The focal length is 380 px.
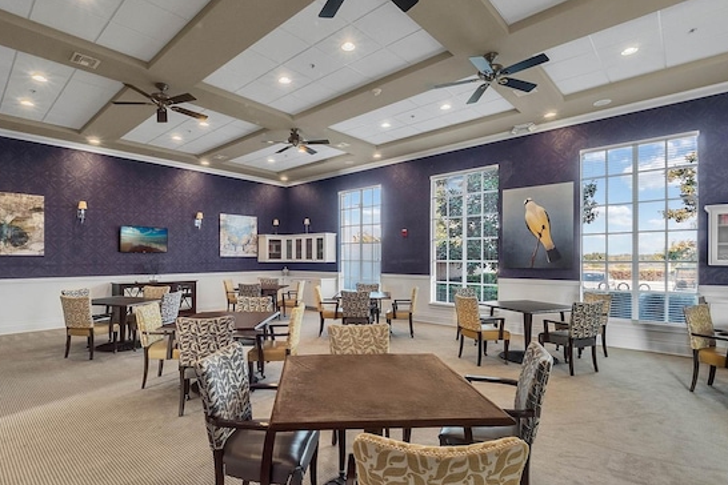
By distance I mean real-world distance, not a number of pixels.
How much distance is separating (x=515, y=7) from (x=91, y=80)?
17.6 ft

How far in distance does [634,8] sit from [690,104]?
119 inches

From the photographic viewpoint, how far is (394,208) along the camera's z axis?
932 cm

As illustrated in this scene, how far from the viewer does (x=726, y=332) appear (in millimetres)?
4035

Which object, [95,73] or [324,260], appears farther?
[324,260]

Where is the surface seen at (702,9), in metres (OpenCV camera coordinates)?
(3.31, -2.27, 4.00)

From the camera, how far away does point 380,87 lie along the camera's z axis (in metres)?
5.32

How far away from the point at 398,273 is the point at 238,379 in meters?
7.17

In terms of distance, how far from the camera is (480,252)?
312 inches

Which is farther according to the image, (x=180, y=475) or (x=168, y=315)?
(x=168, y=315)

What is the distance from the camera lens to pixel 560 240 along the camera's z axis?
6800 millimetres

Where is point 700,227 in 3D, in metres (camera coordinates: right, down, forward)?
(4.83, -0.20, 5.72)

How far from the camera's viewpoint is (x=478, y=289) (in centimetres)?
795

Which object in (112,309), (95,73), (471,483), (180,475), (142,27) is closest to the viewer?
(471,483)

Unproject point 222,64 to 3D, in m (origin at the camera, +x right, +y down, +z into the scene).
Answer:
(-1.74, -2.16, 4.58)

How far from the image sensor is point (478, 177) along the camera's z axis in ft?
26.4

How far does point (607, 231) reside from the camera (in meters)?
6.49

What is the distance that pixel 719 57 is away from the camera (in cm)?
490

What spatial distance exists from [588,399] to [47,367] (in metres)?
6.58

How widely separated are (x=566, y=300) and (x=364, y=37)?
5378 millimetres

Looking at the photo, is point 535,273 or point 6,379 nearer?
point 6,379

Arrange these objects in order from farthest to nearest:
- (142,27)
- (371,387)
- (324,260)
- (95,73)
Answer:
(324,260) → (95,73) → (142,27) → (371,387)

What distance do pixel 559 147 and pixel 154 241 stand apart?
8789 millimetres
